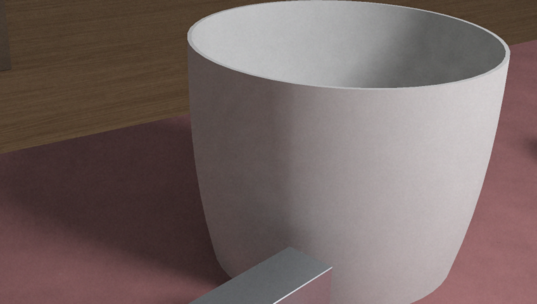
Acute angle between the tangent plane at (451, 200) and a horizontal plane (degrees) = 84
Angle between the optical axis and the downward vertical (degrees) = 66
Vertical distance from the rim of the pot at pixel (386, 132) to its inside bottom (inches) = 7.2
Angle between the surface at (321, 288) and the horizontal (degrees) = 90
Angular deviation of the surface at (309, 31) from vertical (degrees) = 2
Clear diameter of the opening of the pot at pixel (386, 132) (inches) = 9.5
